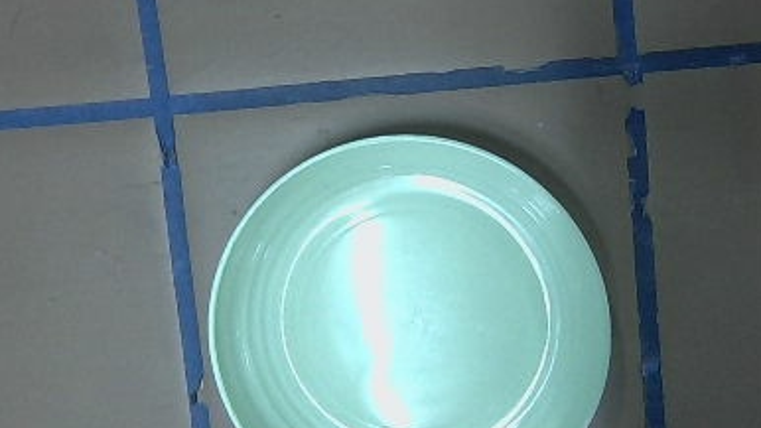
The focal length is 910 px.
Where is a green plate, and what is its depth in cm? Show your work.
Location: (413, 328)
Endpoints: (209, 331), (610, 331)
Size in pixels = 610 - 209 = 401 px
Physical size ≈ 20.8 cm
Depth = focal length · physical size / size in pixels = 910 · 20.8 / 401 = 47.2 cm
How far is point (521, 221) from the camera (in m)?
0.472
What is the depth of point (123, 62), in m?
0.477
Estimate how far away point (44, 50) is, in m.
0.478
